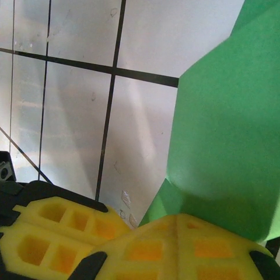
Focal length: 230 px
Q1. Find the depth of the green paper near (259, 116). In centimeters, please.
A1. I'd say 6.3 centimetres.

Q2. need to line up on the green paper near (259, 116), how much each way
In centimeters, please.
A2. Adjust 2.2 centimetres to the right and 5.1 centimetres up.

